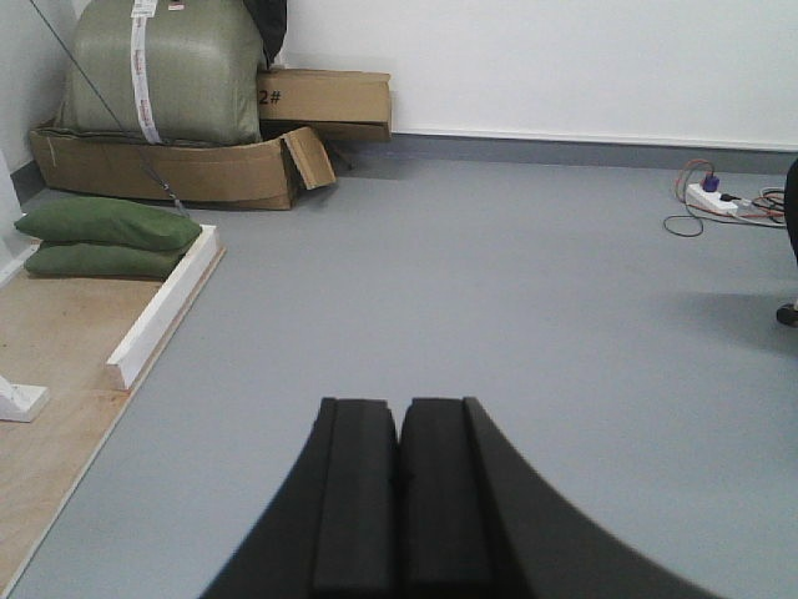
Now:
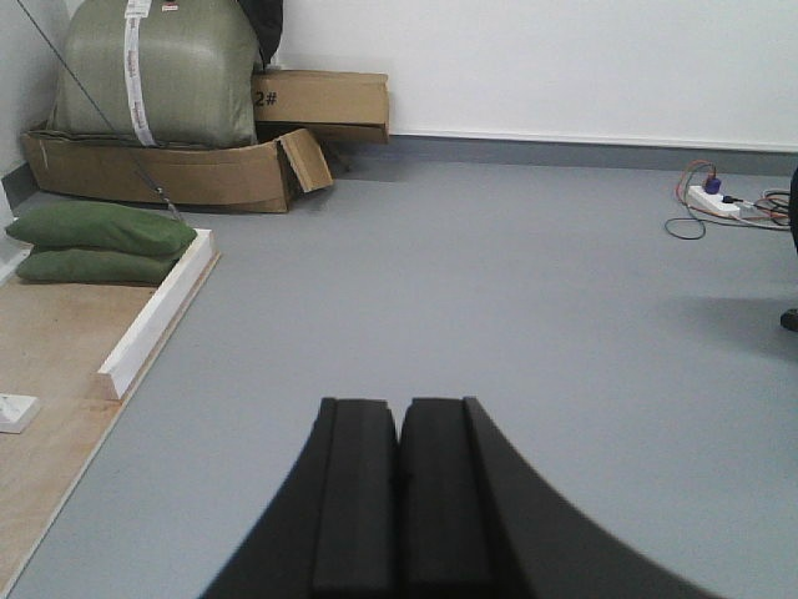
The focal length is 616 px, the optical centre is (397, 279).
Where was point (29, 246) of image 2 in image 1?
[37, 241]
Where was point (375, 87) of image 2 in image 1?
[378, 86]
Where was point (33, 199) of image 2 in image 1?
[40, 195]
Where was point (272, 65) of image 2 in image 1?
[276, 64]
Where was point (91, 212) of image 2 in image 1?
[99, 208]
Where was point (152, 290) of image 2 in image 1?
[159, 284]
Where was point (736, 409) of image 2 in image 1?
[731, 402]
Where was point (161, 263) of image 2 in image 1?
[167, 258]
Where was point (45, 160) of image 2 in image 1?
[53, 157]
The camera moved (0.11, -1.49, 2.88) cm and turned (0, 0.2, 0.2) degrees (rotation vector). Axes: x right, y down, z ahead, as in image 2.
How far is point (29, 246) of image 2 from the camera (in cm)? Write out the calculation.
In image 1: (37, 241)
Lens distortion: small
Corrected for the turn = (37, 241) rotated by (0, -0.2, -0.2) degrees = (34, 242)
Shift in x = 34 - 29 = 5 px, too small to triangulate
Depth ≈ 186.7 cm
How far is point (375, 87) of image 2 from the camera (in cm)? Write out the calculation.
In image 1: (378, 86)
Lens distortion: small
Corrected for the turn = (378, 86) rotated by (0, -0.2, -0.2) degrees = (375, 86)
Shift in y = 86 - 87 = -1 px, too small to triangulate
Depth ≈ 222.7 cm
